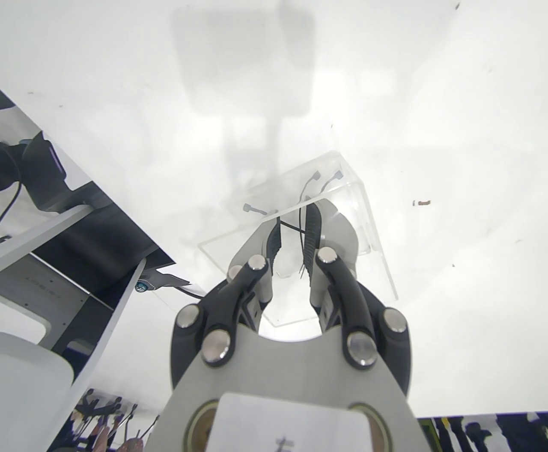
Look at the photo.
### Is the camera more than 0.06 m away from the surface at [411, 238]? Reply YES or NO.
YES

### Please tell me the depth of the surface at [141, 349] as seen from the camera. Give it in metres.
1.692 m

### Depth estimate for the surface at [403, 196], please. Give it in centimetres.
13.4 cm

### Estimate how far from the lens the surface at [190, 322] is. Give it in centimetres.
6.7 cm

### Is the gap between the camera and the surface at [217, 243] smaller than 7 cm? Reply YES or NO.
NO

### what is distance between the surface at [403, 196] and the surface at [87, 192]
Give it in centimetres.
75.3 cm

